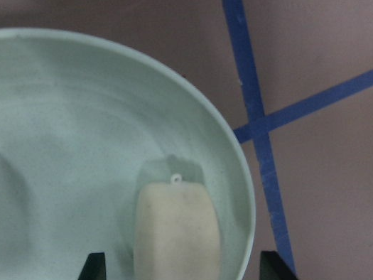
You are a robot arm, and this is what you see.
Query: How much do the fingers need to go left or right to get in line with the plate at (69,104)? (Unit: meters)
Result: left: 0.051
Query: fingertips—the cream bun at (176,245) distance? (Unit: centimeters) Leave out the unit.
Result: 2.0
